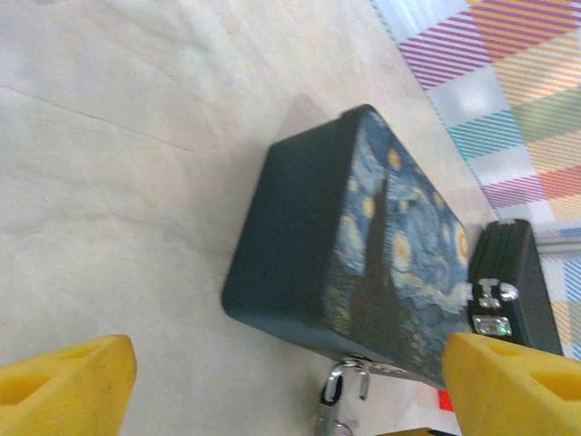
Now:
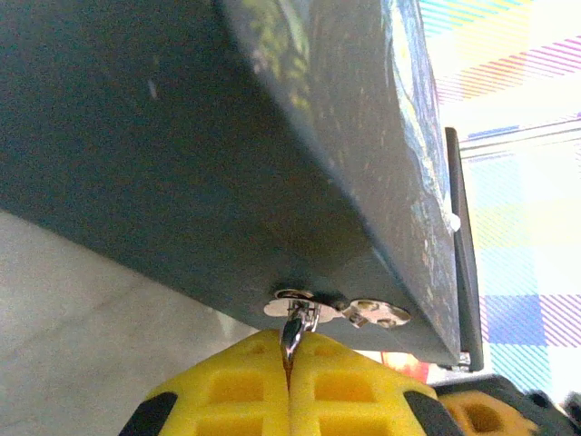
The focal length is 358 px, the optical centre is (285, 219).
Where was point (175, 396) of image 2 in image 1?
on the gripper
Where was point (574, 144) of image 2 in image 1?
out of view
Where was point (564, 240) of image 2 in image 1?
out of view
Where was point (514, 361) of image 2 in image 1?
out of view
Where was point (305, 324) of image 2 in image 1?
moved
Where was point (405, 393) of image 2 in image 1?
on the gripper
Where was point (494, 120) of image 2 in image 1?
out of view
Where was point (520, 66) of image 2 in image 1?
out of view
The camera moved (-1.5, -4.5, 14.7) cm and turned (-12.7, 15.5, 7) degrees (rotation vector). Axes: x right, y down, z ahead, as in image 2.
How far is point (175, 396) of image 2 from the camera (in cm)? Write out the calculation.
In image 1: it moves with the camera, so can't triangulate
Depth by eye ≈ 6.2 cm
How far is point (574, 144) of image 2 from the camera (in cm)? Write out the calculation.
In image 1: out of view, so can't triangulate
Depth by eye ≈ 66.5 cm
